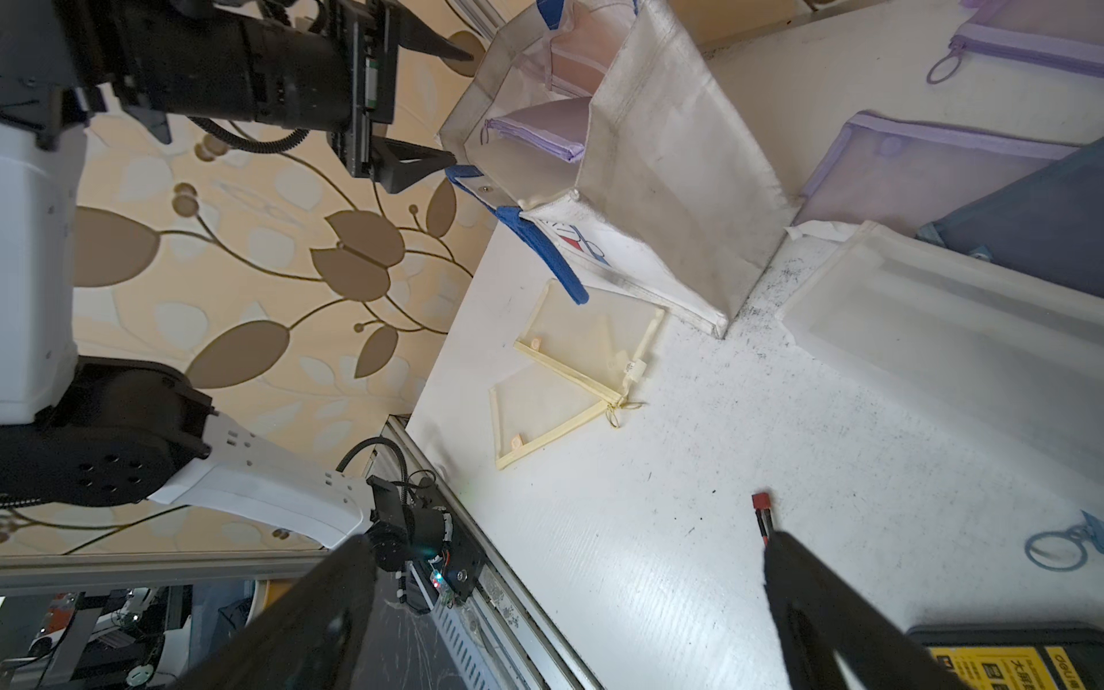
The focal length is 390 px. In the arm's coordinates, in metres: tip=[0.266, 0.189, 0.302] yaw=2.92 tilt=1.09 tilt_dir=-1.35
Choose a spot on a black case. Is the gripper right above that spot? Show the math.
Black case: at (1015, 635)
Spot straight below the gripper: (805, 554)
Gap right in the image ≈ 0.097 m
Gap up in the image ≈ -0.036 m
Image right, in the arm's axes = (cos(yaw), sin(yaw)) = (cos(2.92), sin(2.92)) = (-0.976, 0.220)
Image up, in the arm's axes = (-sin(yaw), cos(yaw)) = (-0.220, -0.976)
Move = gap right × image right + gap up × image up = 0.097 × (-0.976, 0.220) + (-0.036) × (-0.220, -0.976) = (-0.087, 0.056) m
Goal = tip + move = (0.266, 0.189) + (-0.087, 0.056) = (0.179, 0.245) m
Length of the move = √((-0.087)² + 0.056²) = 0.103 m
Lined up (within 0.02 m)? 0.103 ≥ 0.02, so no
